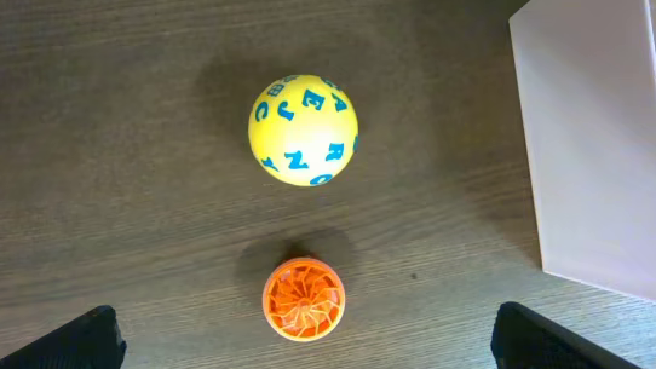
- What's the depth to the spot at pixel column 207, row 244?
- 26.5 cm
- Does the camera see the spot at pixel column 211, row 244 from a shorter distance than the spot at pixel column 633, row 125? Answer yes or no.
- no
- If you stretched a string from the spot at pixel column 464, row 275 straight to the spot at pixel column 207, row 244, how long would it be?
- 18.0 cm
- In the actual world, the spot at pixel column 211, row 244 is how far from the spot at pixel column 282, row 347?
- 8.6 cm
